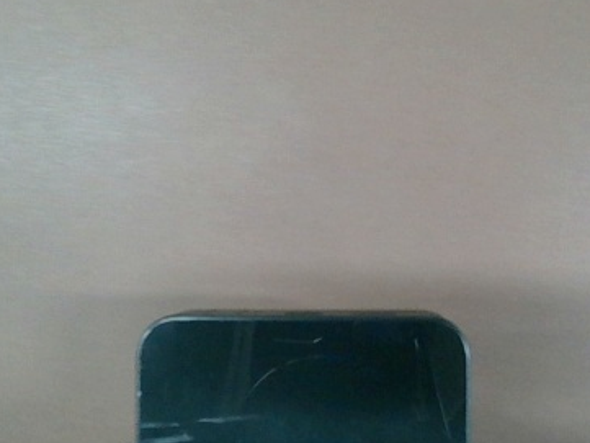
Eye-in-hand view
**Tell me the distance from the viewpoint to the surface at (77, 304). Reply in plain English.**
8.2 inches from the camera.

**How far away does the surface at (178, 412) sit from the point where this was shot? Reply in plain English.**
Around 5.5 inches.

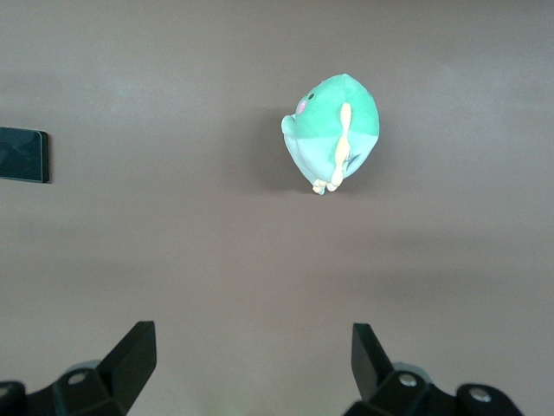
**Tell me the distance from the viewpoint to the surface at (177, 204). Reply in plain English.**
22.6 inches from the camera.

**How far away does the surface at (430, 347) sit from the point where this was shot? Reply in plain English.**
Around 24.6 inches.

